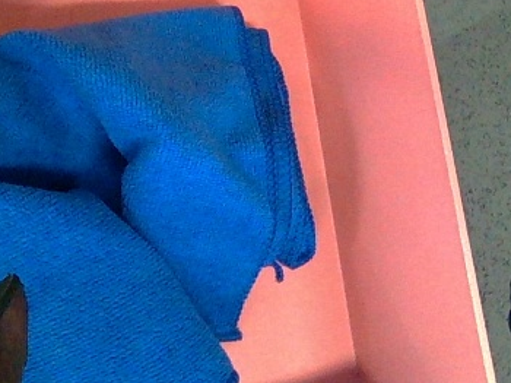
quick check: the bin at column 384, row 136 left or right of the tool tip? right
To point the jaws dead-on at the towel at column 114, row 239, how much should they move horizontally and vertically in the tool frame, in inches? 2.0 to the left; 3.6 down
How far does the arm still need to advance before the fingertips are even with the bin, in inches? 8.1
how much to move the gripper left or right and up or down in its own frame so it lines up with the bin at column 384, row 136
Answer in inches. 3.4 to the right; 3.1 down
